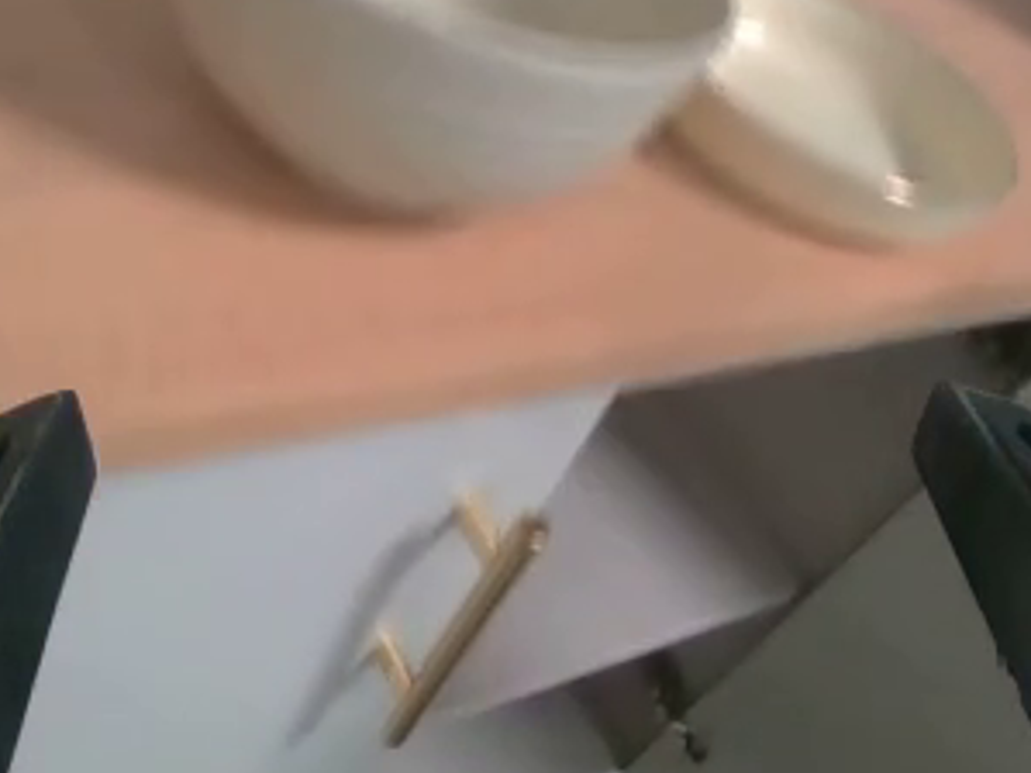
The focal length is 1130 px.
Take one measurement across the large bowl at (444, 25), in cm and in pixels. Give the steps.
Real size: about 13.0 cm
Opposite edges: (184, 25), (725, 25)
Size in pixels = 725 - 184 = 541 px
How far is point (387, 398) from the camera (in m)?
0.23
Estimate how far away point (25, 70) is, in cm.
25.8
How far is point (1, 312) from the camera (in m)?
0.20
